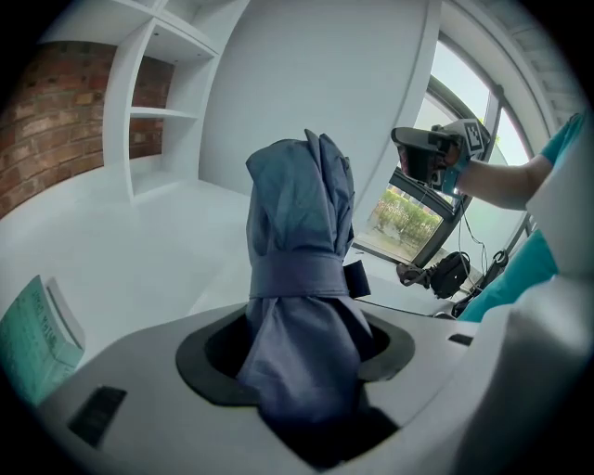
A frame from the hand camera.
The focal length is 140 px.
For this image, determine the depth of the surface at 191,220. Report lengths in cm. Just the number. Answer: 29.3
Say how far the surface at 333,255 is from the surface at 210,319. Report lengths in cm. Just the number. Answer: 9.2
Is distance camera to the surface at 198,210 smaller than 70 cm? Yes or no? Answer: Yes
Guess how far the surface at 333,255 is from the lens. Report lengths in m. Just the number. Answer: 0.093
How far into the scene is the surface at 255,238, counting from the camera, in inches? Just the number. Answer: 4.0
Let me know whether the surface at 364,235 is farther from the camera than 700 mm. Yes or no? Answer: Yes
